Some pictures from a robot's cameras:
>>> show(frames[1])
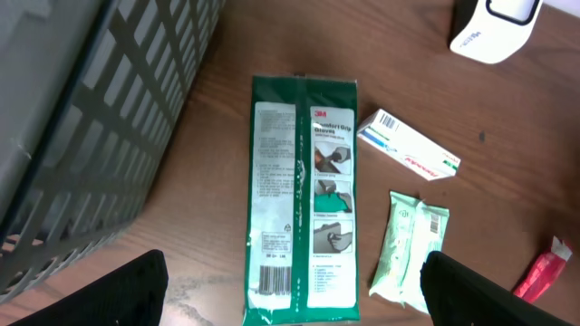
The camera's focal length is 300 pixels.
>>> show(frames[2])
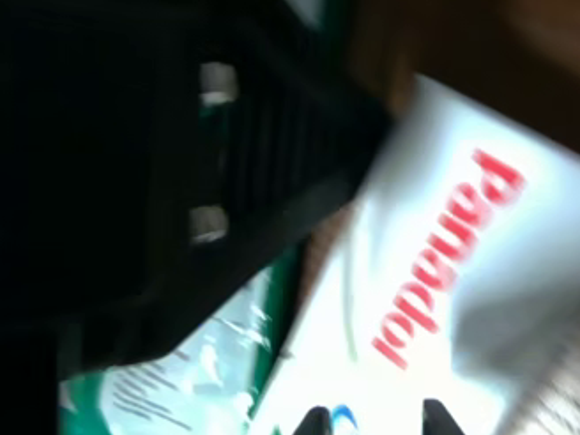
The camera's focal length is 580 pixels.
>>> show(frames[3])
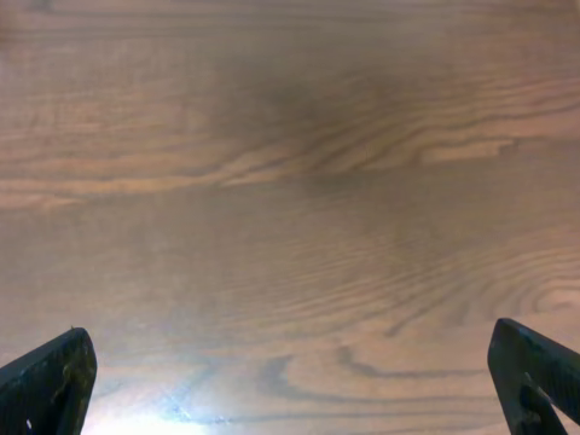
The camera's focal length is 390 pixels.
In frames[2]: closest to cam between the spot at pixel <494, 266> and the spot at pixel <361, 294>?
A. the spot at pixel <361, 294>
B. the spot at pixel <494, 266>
B
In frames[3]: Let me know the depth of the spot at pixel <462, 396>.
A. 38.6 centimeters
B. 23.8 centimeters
A
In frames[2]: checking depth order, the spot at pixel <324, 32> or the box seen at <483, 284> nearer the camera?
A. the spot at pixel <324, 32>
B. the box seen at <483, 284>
B
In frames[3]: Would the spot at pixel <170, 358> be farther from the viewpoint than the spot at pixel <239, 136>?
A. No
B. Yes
A
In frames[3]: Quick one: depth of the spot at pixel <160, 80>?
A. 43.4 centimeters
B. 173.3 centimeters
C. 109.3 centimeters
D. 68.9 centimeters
A
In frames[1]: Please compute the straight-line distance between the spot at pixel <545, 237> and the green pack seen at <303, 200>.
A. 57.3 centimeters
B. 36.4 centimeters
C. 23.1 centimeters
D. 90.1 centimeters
B
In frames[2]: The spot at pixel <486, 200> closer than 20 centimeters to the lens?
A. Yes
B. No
A
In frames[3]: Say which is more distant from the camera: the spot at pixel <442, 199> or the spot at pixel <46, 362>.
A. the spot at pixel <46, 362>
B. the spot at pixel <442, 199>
B
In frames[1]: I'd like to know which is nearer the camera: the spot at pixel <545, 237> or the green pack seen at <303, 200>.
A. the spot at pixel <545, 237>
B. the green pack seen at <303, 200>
B
